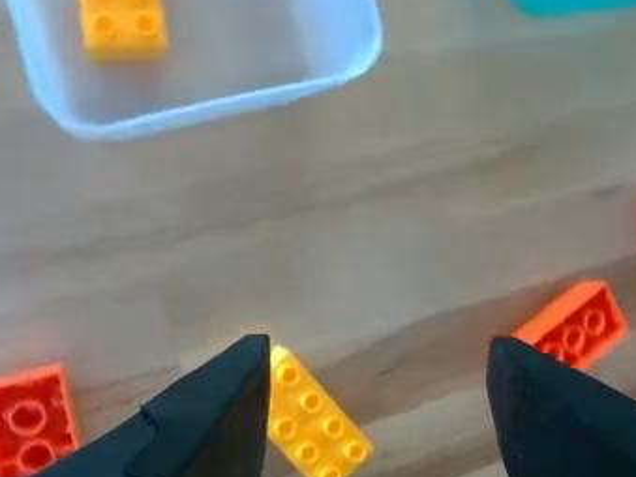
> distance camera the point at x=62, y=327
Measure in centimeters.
26.0
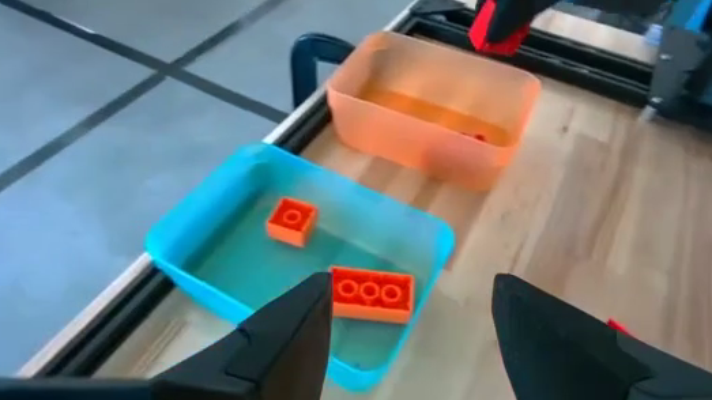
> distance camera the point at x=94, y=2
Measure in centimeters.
255.2
